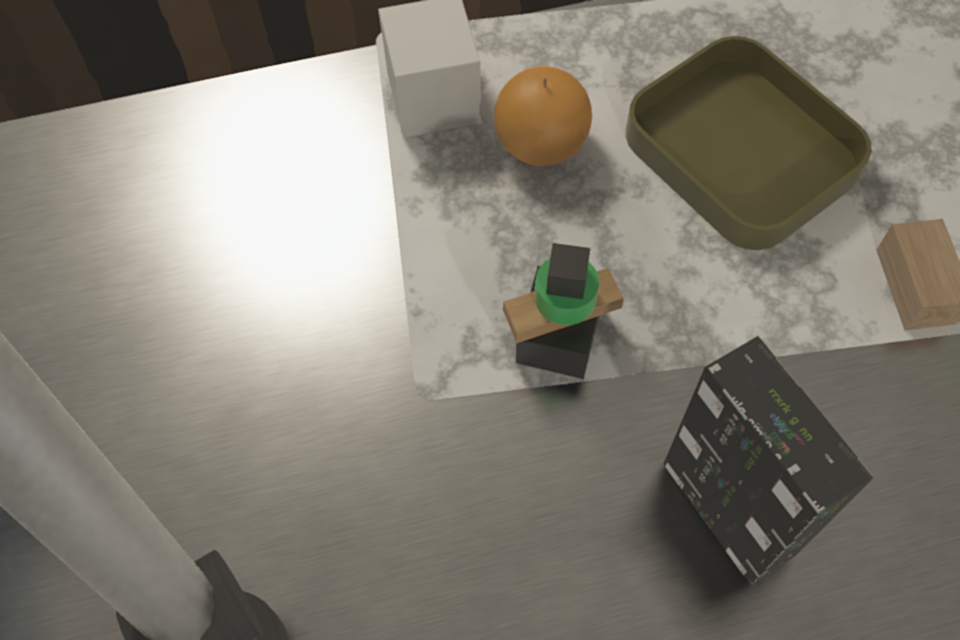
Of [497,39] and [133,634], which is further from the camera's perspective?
[497,39]

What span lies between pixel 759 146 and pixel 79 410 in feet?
1.900

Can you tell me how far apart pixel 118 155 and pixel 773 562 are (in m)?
0.611

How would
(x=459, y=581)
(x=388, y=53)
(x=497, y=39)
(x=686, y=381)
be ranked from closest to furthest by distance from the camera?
(x=459, y=581), (x=686, y=381), (x=388, y=53), (x=497, y=39)

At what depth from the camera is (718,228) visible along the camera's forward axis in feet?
2.712

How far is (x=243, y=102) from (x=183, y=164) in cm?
7.8

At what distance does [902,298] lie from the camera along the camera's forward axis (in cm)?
78.5

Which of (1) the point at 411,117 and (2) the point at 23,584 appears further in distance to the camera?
(1) the point at 411,117

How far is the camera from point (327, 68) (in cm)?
91.5

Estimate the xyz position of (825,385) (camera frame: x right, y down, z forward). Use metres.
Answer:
(0.256, 0.049, 0.769)

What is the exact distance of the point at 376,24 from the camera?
130.6 centimetres

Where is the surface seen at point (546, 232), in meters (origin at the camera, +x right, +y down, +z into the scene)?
(0.053, -0.070, 0.833)

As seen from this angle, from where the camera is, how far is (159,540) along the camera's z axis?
492 mm

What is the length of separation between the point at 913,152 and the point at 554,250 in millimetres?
364

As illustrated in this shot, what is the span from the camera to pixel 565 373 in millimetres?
771

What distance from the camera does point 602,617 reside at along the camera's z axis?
693mm

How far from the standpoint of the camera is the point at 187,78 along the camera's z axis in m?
1.303
